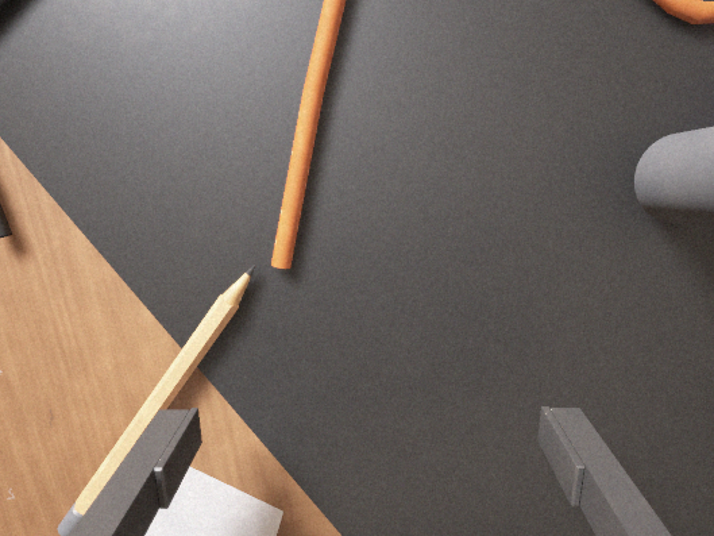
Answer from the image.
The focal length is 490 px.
Q1. Compute the norm of the vector from the pencil located at (161,396) to pixel (506,222).
A. 12 centimetres B. 7 centimetres
A1. A.

Q2. What's the length of the vector from pixel (181,300) to pixel (93,416)?
A. 10 centimetres B. 5 centimetres
A2. B.

Q3. how far apart pixel (182,199) and pixel (107,276)
A3. 4 centimetres

